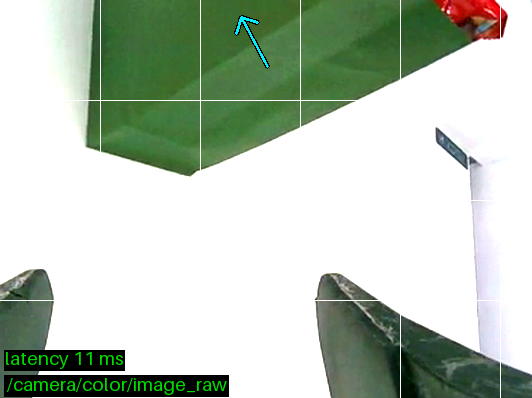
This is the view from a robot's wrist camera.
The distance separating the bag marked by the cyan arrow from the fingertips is 23.6 cm.
